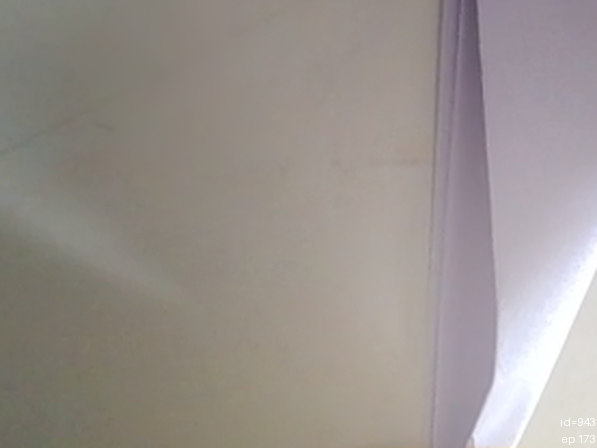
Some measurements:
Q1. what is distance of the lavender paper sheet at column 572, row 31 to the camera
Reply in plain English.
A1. Seen from the camera, the lavender paper sheet at column 572, row 31 lies at a depth of 9.1 centimeters.

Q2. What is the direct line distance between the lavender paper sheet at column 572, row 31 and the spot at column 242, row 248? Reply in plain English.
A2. In the real scene, the lavender paper sheet at column 572, row 31 and the spot at column 242, row 248 are separated by 4.4 centimeters, point to point.

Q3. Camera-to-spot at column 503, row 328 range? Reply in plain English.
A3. The camera sees the spot at column 503, row 328 at a depth of 9.5 centimeters.

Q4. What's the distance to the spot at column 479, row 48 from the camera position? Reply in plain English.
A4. Measured from the camera, the spot at column 479, row 48 is 8.7 centimeters away.

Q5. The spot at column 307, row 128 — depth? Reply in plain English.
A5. The distance between the lens and the spot at column 307, row 128 is 8.3 centimeters.

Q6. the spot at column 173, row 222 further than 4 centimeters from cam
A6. yep

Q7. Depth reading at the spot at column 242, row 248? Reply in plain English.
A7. The spot at column 242, row 248 has a depth from the camera of 8.3 centimeters.

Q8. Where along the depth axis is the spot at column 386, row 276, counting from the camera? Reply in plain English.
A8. The scene depth at the spot at column 386, row 276 is 8.9 centimeters.

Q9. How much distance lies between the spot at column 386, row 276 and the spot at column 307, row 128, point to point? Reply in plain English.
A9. Going straight from the spot at column 386, row 276 to the spot at column 307, row 128 covers 1.8 centimeters.

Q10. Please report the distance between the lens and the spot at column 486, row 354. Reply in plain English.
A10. In camera coordinates, the spot at column 486, row 354 has a depth of 9.5 centimeters.

